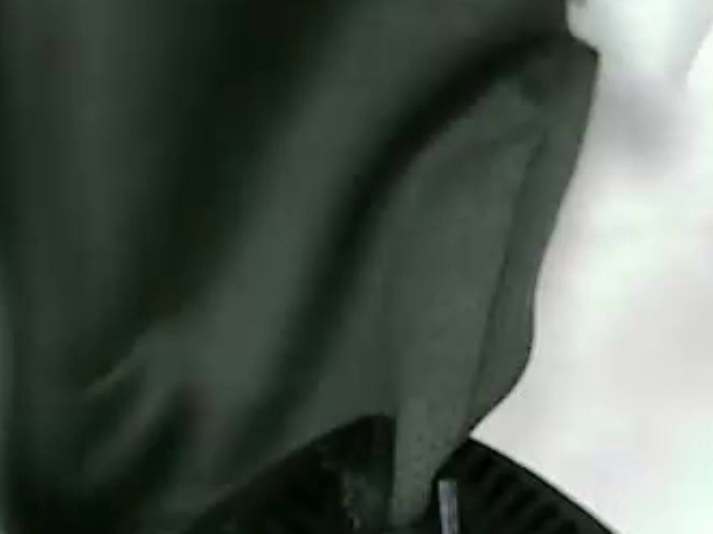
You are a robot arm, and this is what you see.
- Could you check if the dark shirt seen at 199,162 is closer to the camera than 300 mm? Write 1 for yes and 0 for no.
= 1
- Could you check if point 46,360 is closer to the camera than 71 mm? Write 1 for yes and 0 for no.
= 0
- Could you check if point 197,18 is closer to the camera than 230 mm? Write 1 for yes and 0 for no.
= 1
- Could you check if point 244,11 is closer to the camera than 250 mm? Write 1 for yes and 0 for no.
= 1
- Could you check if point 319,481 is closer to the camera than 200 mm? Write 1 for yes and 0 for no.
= 1
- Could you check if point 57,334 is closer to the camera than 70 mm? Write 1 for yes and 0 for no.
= 0
